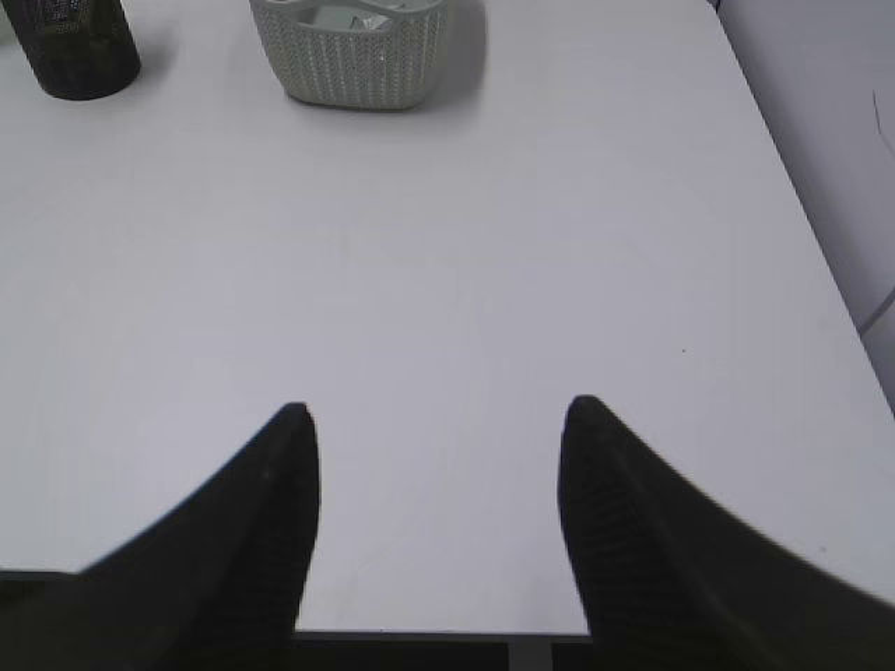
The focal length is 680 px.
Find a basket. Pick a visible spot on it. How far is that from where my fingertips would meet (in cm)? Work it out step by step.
Where the fingertips would meet: pixel (444, 454), depth: about 12.1 cm
Basket: pixel (367, 63), depth: about 49.1 cm
Forward = object depth - fingertip depth = 49.1 - 12.1 = 37.0 cm
Right of the fingertips: about -5.9 cm
Down from the fingertips: about -20.1 cm
Total distance = sqrt(forward^2 + right^2 + down^2) = sqrt(37.0^2 + (-5.9)^2 + (-20.1)^2) = 42.5 cm
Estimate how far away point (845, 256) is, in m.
0.460
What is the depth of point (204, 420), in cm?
35.9
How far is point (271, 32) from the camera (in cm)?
48.5
